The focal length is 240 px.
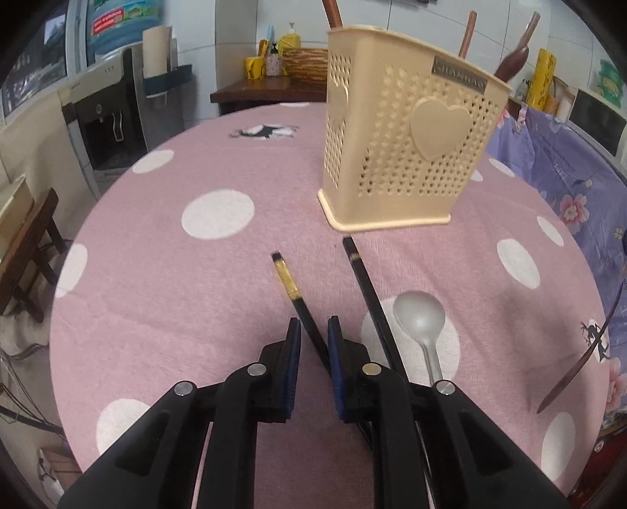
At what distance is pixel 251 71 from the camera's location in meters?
0.735

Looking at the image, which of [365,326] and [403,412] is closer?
[403,412]

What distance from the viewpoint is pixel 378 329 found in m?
0.141

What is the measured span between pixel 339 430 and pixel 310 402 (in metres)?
0.022

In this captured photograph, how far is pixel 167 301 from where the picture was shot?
0.144m

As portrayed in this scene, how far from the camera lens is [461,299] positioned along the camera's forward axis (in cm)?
16.1

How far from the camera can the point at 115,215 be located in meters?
0.197

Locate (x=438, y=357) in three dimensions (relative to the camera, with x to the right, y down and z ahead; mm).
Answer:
(80, 61, 132)

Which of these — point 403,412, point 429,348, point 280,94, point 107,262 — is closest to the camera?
point 403,412

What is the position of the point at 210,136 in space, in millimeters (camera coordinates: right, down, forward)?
(-167, -204, 322)

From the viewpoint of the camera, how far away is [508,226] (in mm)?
232

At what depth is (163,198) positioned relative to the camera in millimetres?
216

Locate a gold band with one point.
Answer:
(286,277)

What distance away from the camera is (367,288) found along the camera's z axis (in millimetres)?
158

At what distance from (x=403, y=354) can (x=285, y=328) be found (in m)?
0.075

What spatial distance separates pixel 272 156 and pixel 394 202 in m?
0.172

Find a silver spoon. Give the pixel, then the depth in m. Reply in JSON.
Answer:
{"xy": [419, 317], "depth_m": 0.149}

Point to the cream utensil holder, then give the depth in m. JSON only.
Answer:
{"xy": [408, 153], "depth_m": 0.146}

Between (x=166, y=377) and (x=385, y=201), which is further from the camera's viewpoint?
(x=385, y=201)

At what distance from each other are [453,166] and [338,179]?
0.099m
